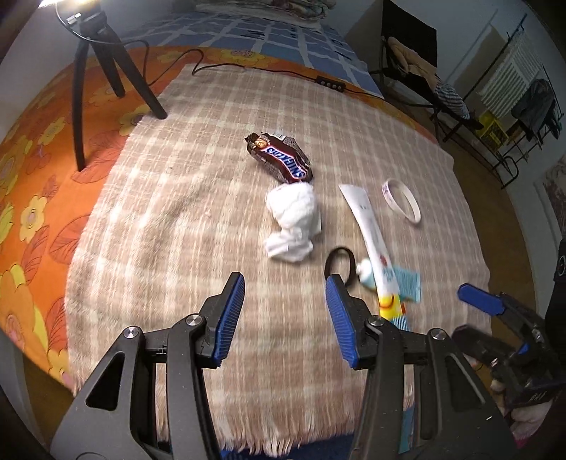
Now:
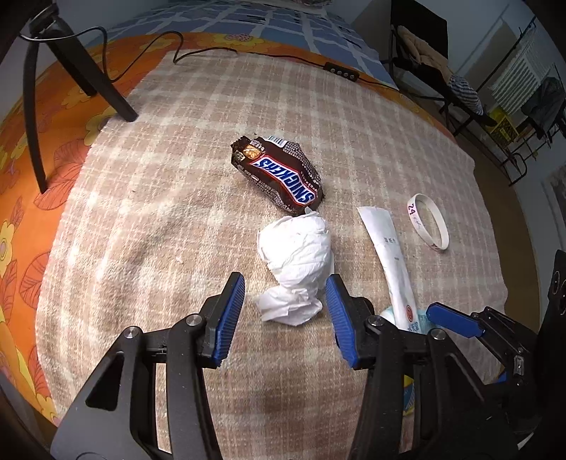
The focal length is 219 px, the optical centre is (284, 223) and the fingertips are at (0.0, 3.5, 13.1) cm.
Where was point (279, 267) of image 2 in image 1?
[281, 213]
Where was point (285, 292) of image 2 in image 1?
[285, 233]
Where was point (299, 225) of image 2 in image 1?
[295, 187]
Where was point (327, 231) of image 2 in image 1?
[315, 196]
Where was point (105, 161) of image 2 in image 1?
[143, 146]
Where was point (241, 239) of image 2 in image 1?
[253, 202]
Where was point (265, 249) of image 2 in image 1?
[271, 204]
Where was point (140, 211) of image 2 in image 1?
[177, 181]
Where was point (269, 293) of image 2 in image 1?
[273, 235]
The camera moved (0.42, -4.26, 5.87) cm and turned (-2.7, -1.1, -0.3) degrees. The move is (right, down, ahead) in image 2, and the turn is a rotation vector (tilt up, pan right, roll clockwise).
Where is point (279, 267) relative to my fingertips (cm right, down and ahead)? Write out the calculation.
In image 1: (281, 213)
Lens distortion: small
With the camera's turn undone = (281, 213) rotated by (2.7, 1.1, 0.3) degrees = (285, 203)
Shift in y = 203 - 267 = -64 px
Pixels from centre = 203 - 223 = -20 px
Depth = (focal length * move down - pixels from centre * move ahead) / shift = (219 * (-4.26) - (-20) * 5.87) / (-64) = (-932.94 - (-117.4)) / (-64) = -815.54 / (-64) = 12.7 cm
Right of the camera = (x - centre x) * depth / focal length = (279 - 284) * 12.7 / 219 = -0.3 cm
Down from the camera = (y - centre y) * depth / focal length = (267 - 223) * 12.7 / 219 = 2.6 cm
From the fingertips = (right, down, depth) - fingertips = (-0.3, 2.6, 12.7) - (0.0, 3.5, 13.1) = (-0.3, -0.9, -0.4) cm
Between the fingers? yes
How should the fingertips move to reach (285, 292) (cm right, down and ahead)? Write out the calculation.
In image 1: (285, 233)
Lens distortion: small
With the camera's turn undone = (285, 233) rotated by (2.7, 1.1, 0.3) degrees = (289, 223)
Shift in y = 223 - 292 = -69 px
Pixels from centre = 223 - 223 = 0 px
Depth = (focal length * move down - pixels from centre * move ahead) / shift = (219 * (-4.26) - 0 * 5.87) / (-69) = (-932.94 - 0) / (-69) = -932.94 / (-69) = 13.5 cm
Right of the camera ~ 0.1 cm
Down from the camera ~ 4.4 cm
From the fingertips = (right, down, depth) - fingertips = (0.1, 4.4, 13.5) - (0.0, 3.5, 13.1) = (0.1, 0.9, 0.4) cm
Between the fingers? yes
